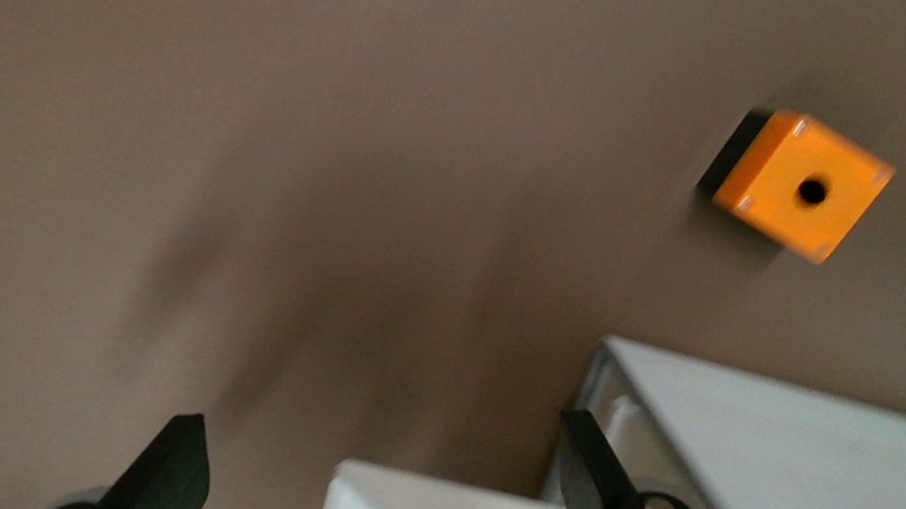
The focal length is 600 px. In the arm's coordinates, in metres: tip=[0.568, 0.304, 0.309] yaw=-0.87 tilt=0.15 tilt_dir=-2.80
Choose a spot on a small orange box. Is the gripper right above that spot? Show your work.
Small orange box: at (798, 183)
Going straight down, the gripper lands at: (426, 179)
Error right in the picture ≈ 0.249 m
Error up in the picture ≈ 0.010 m
Picture right, in the arm's axes = (cos(yaw), sin(yaw)) = (cos(-0.87), sin(-0.87)) = (0.645, -0.764)
Picture up, in the arm's axes = (-sin(yaw), cos(yaw)) = (0.764, 0.645)
Move = error right * picture right + error up * picture up = 0.249 * (0.645, -0.764) + 0.010 * (0.764, 0.645) = (0.168, -0.184) m
New position = tip + move = (0.568, 0.304) + (0.168, -0.184) = (0.736, 0.120) m
Length of the move = sqrt(0.168^2 + (-0.184)^2) = 0.249 m
Lined up (within 0.02 m)? 0.249 >= 0.02, so no
